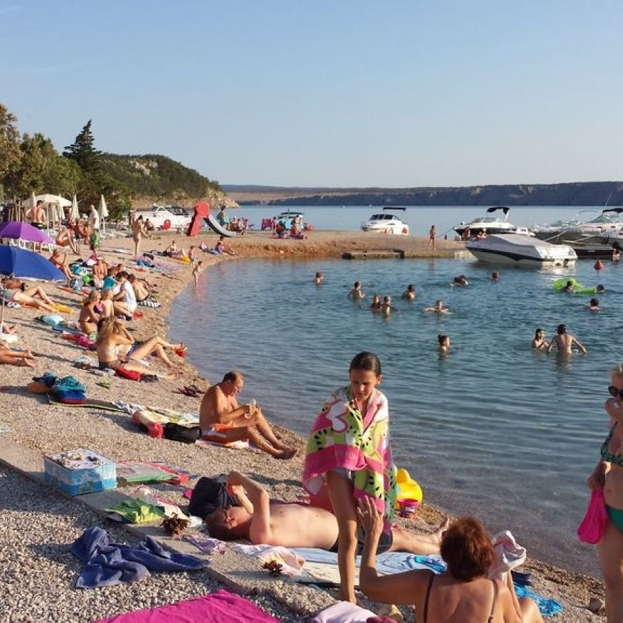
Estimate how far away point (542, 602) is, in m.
6.590
